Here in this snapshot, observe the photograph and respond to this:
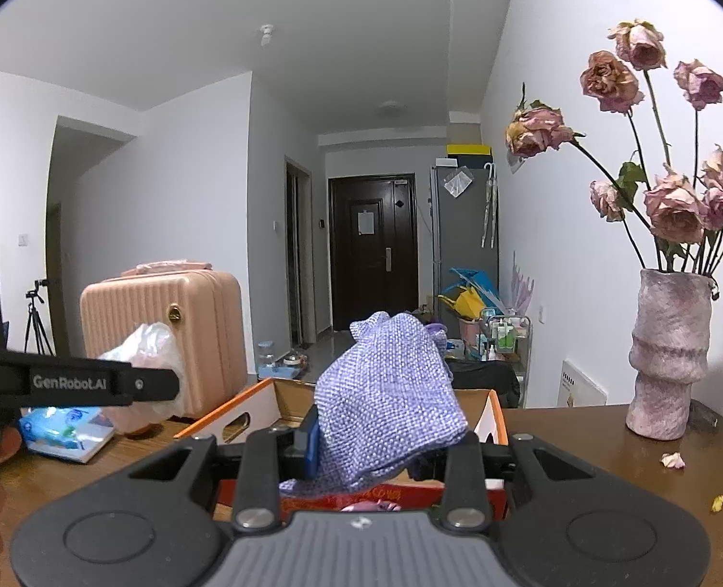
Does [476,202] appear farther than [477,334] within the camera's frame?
Yes

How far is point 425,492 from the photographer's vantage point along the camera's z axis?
0.244 meters

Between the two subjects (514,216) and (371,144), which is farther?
(371,144)

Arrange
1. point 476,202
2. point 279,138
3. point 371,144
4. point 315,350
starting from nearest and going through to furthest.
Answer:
point 476,202, point 279,138, point 315,350, point 371,144

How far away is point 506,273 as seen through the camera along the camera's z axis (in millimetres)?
2548

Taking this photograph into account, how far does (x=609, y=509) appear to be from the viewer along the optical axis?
46mm

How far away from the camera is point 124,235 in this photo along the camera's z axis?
117.09 inches

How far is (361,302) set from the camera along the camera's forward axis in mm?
4951

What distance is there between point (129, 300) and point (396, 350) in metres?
0.535

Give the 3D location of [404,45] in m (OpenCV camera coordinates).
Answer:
(0.336, -2.003, 2.355)

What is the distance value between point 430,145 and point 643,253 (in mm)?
4225

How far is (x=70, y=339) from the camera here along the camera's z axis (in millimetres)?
3299

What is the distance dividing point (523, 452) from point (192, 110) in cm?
357.4

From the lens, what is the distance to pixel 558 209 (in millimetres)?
1408

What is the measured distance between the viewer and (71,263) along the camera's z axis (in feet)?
10.453

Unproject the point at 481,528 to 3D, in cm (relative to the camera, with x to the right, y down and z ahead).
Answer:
(2.1, 4.0, 4.9)

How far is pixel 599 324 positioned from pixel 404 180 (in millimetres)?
4013

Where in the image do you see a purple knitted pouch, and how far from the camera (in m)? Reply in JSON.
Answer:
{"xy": [390, 405], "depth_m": 0.103}

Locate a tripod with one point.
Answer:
(36, 318)
